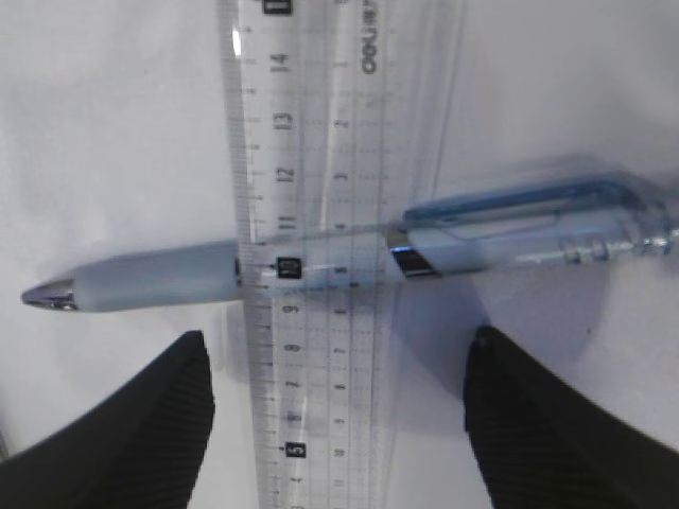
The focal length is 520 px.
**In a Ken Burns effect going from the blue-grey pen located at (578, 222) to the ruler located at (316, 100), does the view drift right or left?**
left

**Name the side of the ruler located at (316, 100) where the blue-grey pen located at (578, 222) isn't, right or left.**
left

